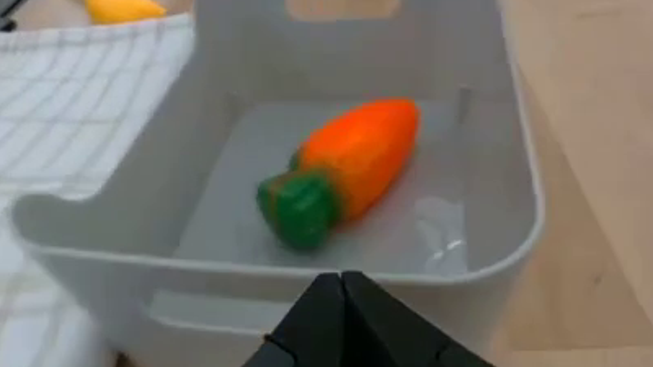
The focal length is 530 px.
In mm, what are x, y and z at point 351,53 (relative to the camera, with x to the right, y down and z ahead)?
(13, -70, 287)

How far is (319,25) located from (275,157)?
0.07m

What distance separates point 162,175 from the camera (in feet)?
0.70

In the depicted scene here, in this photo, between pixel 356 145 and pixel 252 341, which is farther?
pixel 356 145

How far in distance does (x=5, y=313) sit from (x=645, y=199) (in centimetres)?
25.5

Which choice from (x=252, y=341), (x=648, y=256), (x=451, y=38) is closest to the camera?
(x=252, y=341)

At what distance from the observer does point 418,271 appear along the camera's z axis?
203mm

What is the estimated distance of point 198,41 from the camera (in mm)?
249

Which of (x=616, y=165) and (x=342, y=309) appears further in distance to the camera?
(x=616, y=165)

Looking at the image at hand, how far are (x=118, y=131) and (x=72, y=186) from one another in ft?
0.17

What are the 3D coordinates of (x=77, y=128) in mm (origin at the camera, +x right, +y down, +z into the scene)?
(-141, -31, 288)

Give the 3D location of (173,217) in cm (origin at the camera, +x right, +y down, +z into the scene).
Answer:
(-6.6, 1.5, 22.1)

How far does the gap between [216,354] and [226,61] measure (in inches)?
6.68

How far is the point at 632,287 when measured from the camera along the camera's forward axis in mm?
192

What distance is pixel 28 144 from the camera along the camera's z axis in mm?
275

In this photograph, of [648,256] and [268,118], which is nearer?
[648,256]

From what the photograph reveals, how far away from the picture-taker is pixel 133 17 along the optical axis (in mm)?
380

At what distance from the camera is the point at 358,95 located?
0.30 meters

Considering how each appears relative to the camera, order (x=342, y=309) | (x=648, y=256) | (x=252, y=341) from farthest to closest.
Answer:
1. (x=648, y=256)
2. (x=252, y=341)
3. (x=342, y=309)

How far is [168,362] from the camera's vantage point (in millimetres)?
161

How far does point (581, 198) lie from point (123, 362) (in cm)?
19.5

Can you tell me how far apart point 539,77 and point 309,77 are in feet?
0.42

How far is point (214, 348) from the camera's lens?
147 mm
